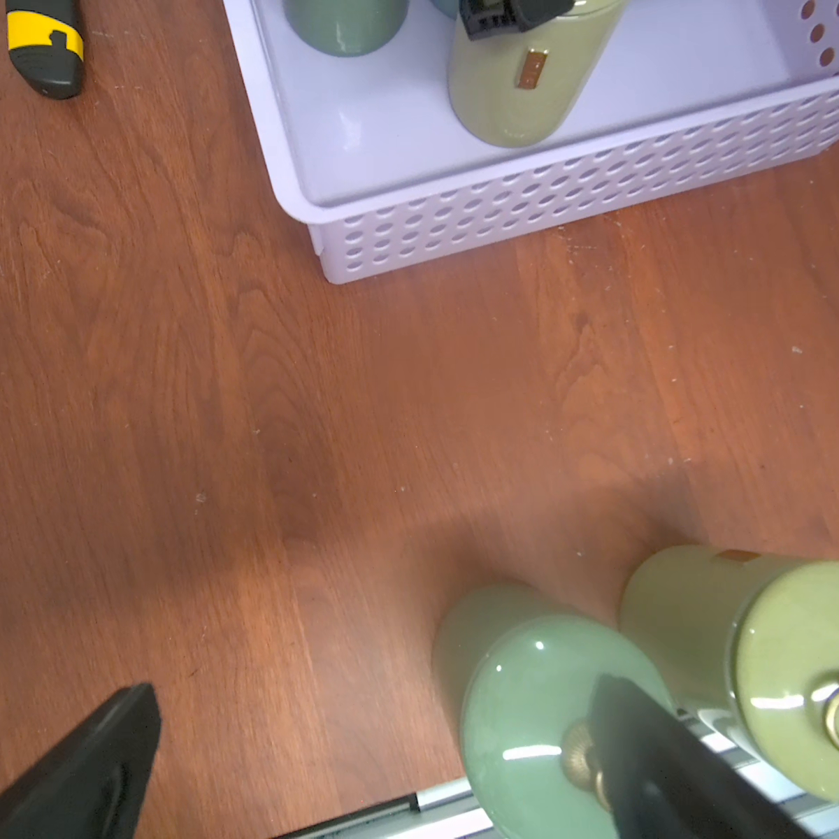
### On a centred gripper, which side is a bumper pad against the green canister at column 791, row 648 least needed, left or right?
left

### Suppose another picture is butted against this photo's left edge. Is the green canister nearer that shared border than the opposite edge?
no

